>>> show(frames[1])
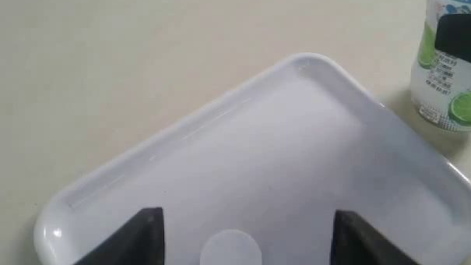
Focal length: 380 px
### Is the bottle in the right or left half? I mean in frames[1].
Right

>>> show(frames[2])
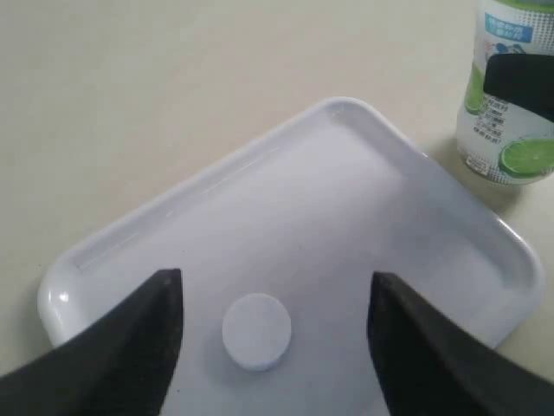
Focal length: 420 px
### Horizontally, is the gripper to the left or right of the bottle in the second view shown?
Left

